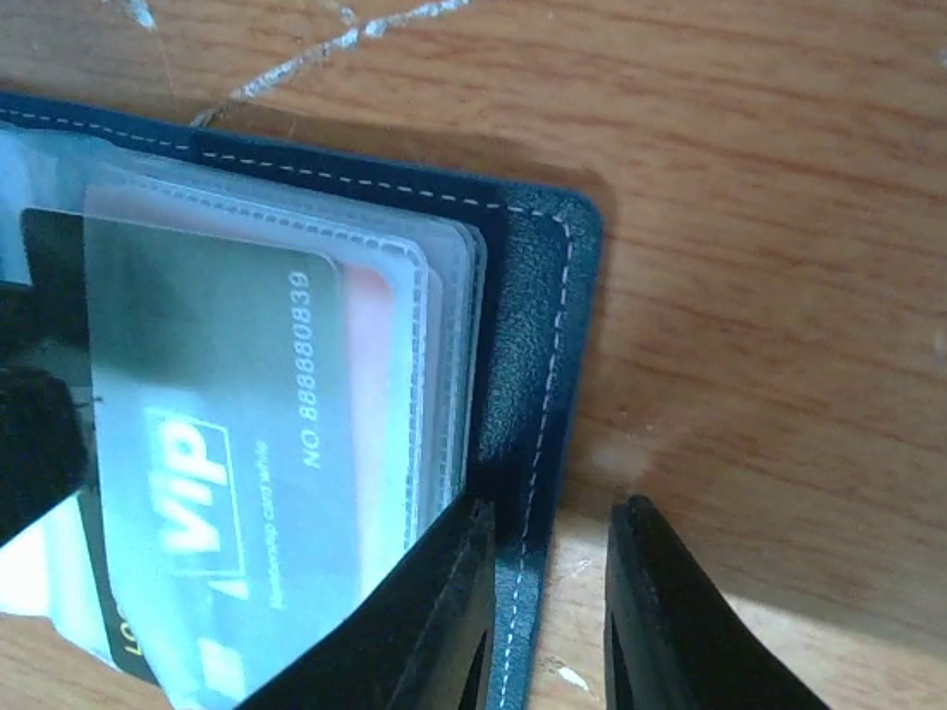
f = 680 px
Shift needed to aim at the dark grey VIP card, excluding any forward motion, in metres? Round it.
0.05 to the left; 0.03 up

How far would the fingers have to move in a straight line to touch the card holder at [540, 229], in metres? Round it. Just the number.
0.04

